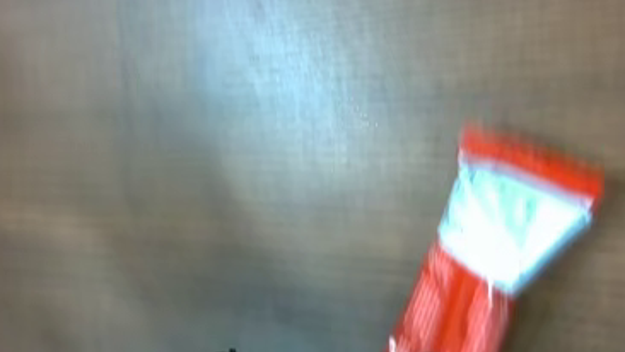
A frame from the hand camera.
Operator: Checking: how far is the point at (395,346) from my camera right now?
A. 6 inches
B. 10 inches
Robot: A.
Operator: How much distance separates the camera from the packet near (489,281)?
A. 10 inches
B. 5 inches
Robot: B.
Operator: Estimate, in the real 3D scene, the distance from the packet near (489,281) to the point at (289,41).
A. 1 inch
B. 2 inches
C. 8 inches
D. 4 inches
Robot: D.
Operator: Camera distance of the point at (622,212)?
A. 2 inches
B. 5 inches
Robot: B.
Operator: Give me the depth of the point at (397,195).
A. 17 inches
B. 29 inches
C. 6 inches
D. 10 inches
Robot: C.
